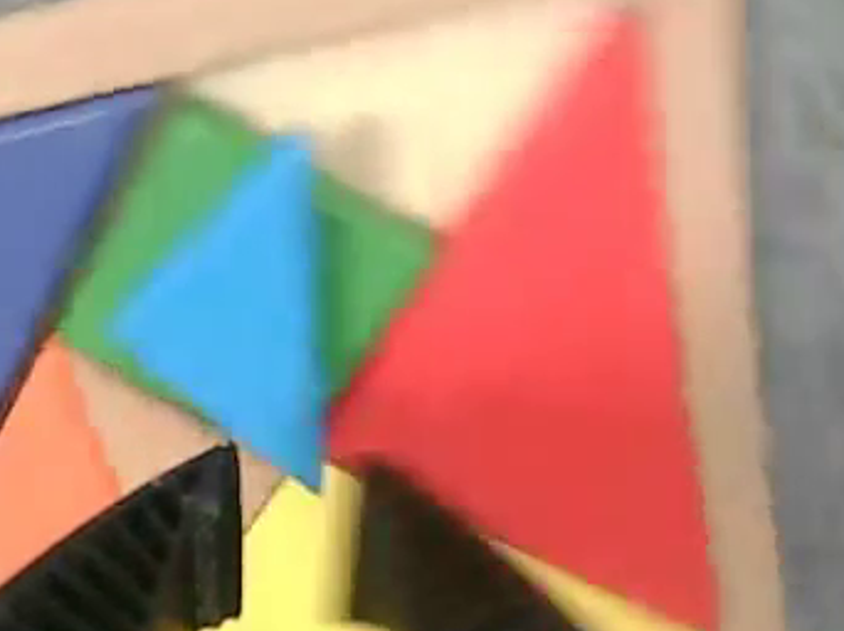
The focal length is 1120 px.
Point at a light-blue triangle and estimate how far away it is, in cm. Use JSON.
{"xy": [220, 321], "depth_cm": 13.2}
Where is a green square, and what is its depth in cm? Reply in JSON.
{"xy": [198, 149], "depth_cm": 13.0}
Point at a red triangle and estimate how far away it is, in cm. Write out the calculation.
Pixel: (521, 383)
Edge pixels: (369, 363), (675, 324)
Size in the image = sqrt((675 - 369)^2 + (363 - 324)^2) = 308 px
Actual size ≈ 3.9 cm
Depth = focal length * actual size / size in the image = 1120 * 3.9 / 308 = 14.2 cm
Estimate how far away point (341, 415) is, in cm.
14.9
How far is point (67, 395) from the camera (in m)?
0.150
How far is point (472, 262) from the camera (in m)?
0.138
